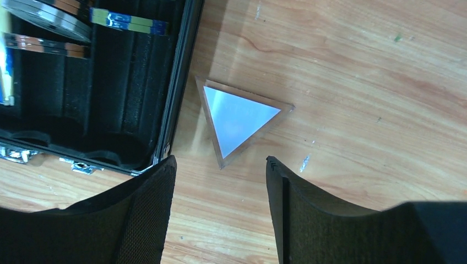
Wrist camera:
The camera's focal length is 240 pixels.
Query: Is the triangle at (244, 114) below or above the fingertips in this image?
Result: above
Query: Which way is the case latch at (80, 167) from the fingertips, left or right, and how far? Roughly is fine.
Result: 9 centimetres left
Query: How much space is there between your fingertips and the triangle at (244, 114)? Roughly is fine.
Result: 4 centimetres
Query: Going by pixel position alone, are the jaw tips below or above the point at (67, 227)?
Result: above
